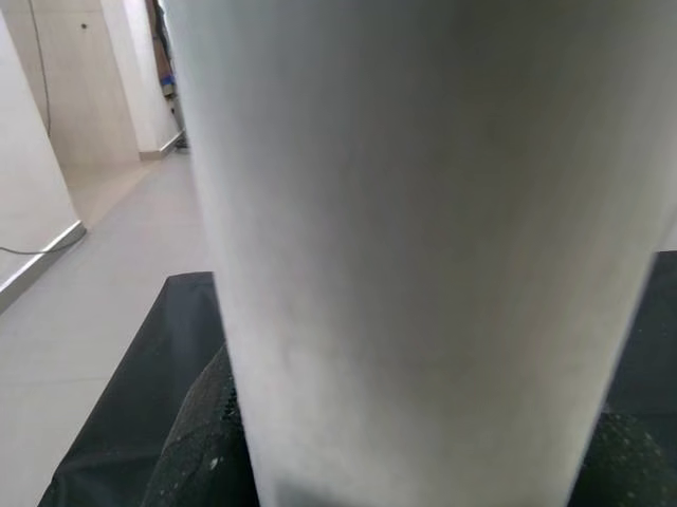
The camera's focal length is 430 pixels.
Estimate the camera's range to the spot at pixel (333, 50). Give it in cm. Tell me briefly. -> The depth of the spot at pixel (333, 50) is 4.3 cm.
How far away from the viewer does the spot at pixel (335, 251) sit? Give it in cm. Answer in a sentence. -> In camera coordinates, the spot at pixel (335, 251) has a depth of 5.1 cm.
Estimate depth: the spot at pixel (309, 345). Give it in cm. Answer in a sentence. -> The spot at pixel (309, 345) is at a depth of 5.6 cm.
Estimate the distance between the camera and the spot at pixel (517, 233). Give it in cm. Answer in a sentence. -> Measured from the camera, the spot at pixel (517, 233) is 4.7 cm away.
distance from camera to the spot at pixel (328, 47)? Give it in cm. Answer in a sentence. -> The camera is separated from the spot at pixel (328, 47) by 4.3 cm.
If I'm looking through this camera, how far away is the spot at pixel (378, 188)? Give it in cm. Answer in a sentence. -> The range from the camera to the spot at pixel (378, 188) is 4.7 cm.
